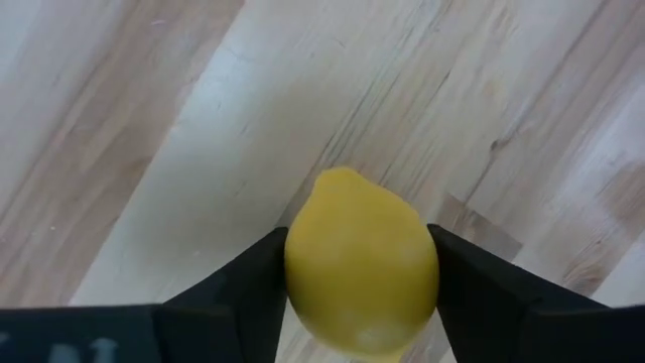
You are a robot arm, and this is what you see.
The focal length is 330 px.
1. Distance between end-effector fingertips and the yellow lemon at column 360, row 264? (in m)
0.031 m.
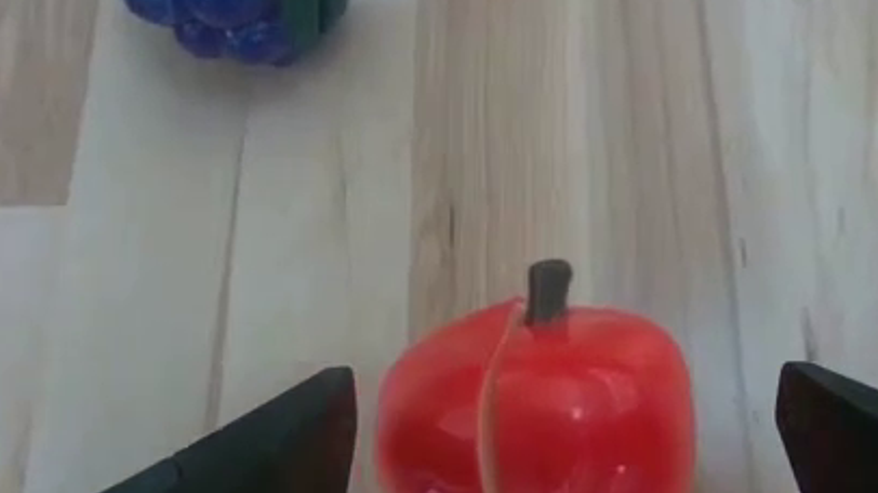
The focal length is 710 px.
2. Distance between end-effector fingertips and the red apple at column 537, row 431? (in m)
0.008 m.
